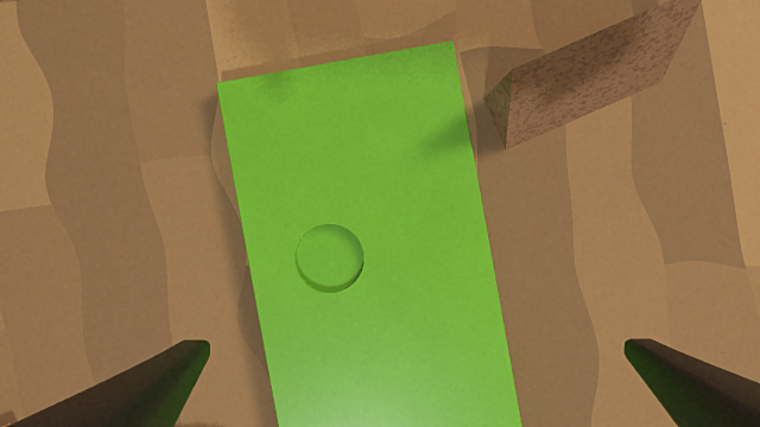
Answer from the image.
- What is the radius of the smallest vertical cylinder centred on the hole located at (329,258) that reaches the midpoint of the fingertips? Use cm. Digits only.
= 3.3
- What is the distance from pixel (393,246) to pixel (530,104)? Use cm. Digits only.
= 8.7
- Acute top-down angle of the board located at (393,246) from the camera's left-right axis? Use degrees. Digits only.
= 80
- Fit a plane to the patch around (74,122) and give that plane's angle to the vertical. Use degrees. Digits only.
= 90
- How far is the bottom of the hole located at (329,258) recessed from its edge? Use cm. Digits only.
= 0.5
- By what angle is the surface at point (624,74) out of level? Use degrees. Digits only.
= 67
